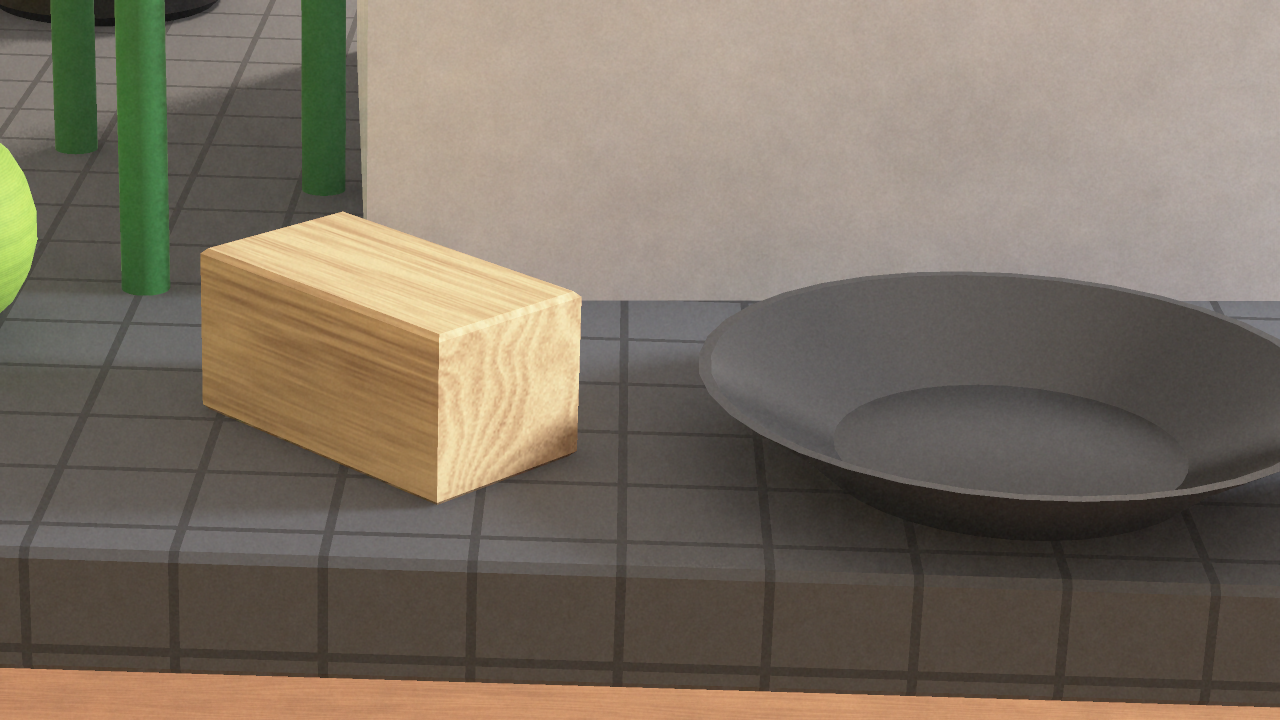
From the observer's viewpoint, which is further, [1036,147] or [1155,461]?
[1036,147]

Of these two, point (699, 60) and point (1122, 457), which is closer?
point (1122, 457)

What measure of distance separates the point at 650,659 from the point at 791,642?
0.104 feet

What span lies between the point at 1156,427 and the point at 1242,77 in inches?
5.07

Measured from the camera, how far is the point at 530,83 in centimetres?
82.2

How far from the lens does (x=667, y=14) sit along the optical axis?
819mm

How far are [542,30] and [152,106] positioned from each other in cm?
10.5

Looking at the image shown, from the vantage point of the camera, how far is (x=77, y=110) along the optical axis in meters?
0.951

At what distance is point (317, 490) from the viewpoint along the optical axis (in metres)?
0.716

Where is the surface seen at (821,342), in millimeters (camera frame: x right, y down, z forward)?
(46, -4, 779)

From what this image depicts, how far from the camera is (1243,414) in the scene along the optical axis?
0.748m

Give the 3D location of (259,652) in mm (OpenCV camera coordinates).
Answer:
(-85, 65, 688)

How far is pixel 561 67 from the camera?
0.822m

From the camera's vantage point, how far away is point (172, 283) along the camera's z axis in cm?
84.7

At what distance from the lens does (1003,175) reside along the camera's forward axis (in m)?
0.844

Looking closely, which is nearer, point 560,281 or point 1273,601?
point 1273,601

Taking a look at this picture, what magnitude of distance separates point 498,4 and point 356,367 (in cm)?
14.0
